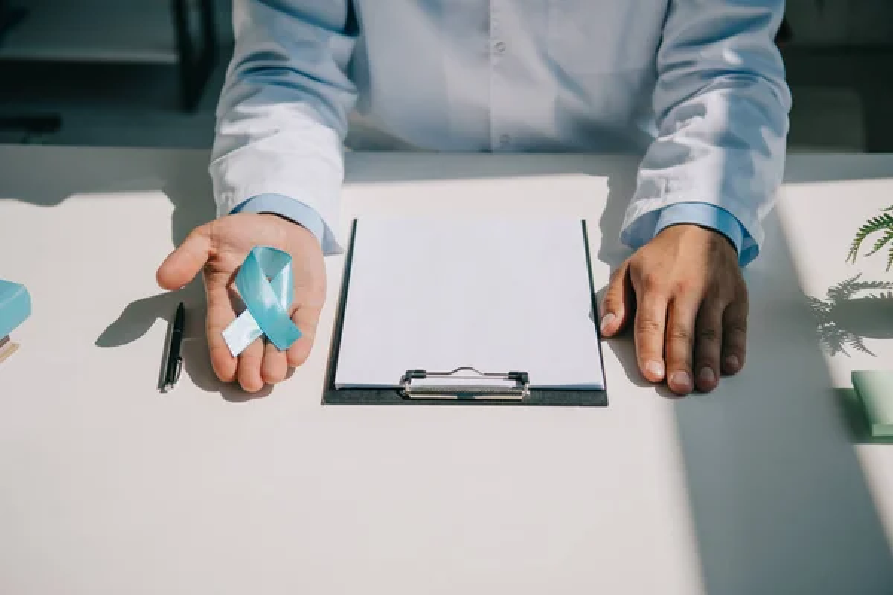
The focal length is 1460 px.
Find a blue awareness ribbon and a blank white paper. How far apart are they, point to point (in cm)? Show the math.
Blue awareness ribbon: at (264, 301), depth ≈ 123.6 cm
Blank white paper: at (469, 301), depth ≈ 126.3 cm
Gap across the image ≈ 17.4 cm
Depth gap = 126.3 − 123.6 = 2.7 cm
Distance = √(gap across the image² + depth gap²) = √(17.4² + 2.7²) = 17.6 cm
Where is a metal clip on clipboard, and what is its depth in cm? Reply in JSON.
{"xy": [465, 387], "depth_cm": 117.5}
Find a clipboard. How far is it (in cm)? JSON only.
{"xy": [460, 377], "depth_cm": 118.5}
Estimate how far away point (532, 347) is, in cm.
121.3
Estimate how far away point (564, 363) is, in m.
1.199
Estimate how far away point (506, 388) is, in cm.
117.1
